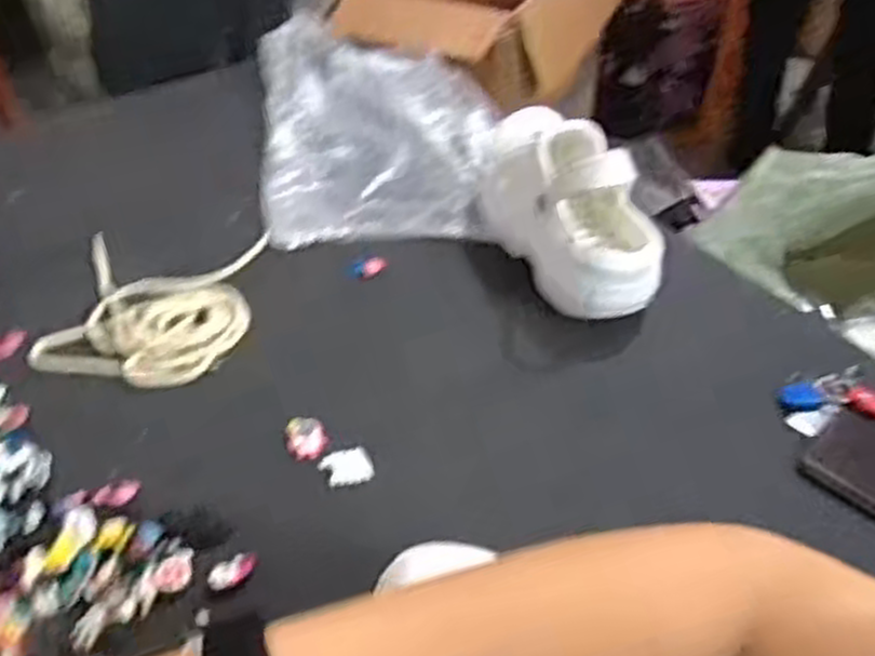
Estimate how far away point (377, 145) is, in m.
0.86
